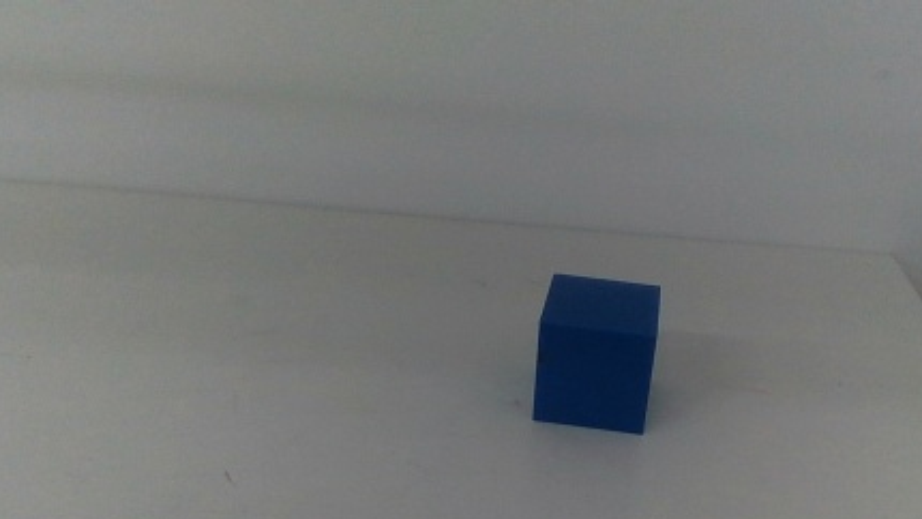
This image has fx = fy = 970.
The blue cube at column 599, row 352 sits 42.1 centimetres from the camera.
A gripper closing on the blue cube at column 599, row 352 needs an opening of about 5.1 centimetres.
